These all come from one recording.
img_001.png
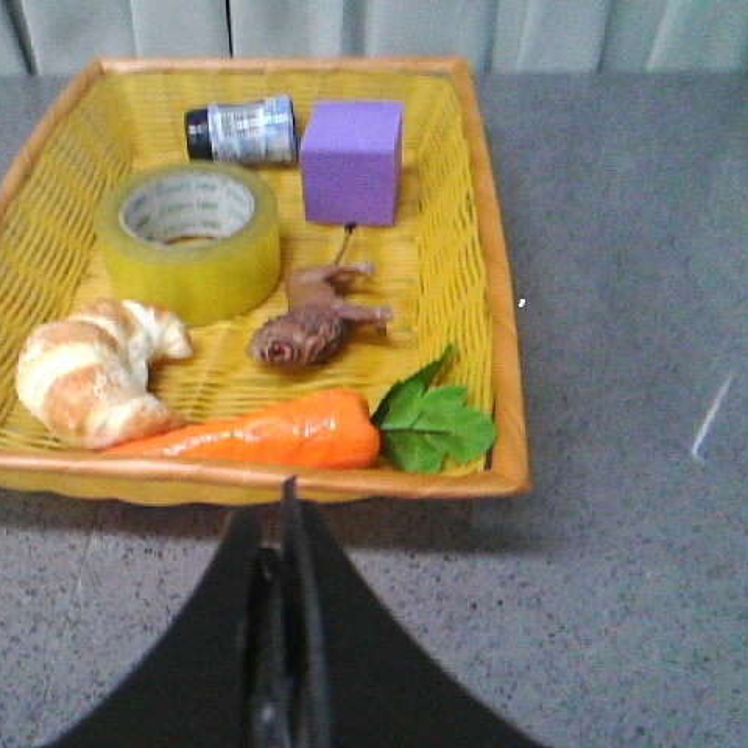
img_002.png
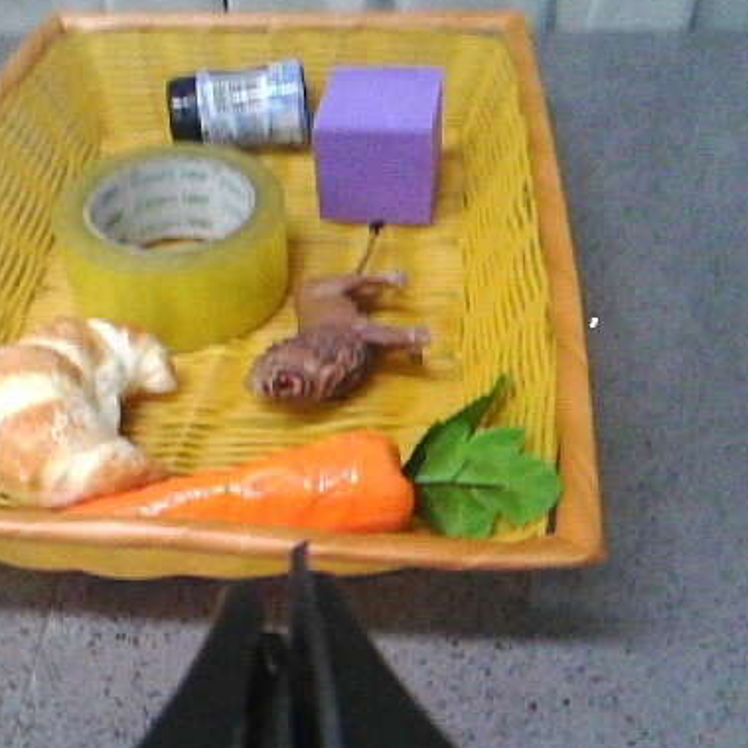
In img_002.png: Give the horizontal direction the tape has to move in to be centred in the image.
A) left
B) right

B

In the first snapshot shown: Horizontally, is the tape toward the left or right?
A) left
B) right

A

